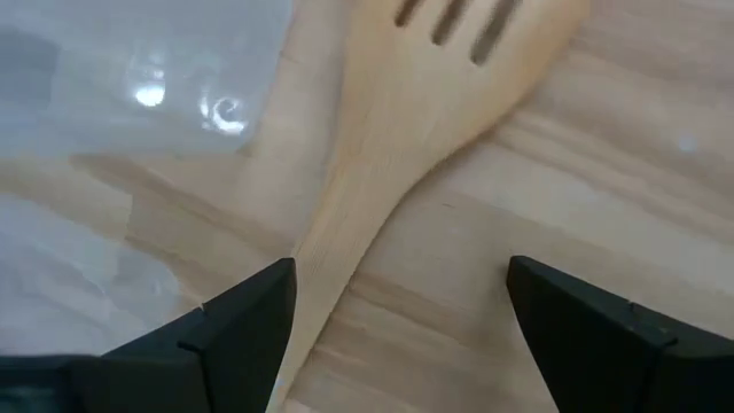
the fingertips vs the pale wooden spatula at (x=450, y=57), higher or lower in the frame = lower
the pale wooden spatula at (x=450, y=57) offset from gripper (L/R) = right: 1.1 cm
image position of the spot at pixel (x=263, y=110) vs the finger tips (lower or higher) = higher
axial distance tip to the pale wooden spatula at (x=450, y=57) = 1.5 cm
